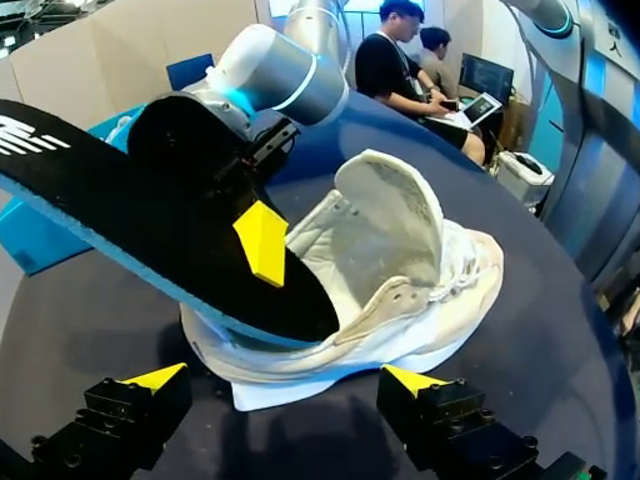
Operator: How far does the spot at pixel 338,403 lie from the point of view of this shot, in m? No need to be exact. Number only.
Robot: 0.18
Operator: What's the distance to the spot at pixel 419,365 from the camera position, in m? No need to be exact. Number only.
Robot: 0.19
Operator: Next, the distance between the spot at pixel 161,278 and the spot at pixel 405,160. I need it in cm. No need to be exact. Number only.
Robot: 47
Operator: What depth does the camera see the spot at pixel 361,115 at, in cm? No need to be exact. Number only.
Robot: 66
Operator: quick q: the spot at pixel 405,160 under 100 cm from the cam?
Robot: Yep.
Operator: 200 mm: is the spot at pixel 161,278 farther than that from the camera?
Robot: Nope.
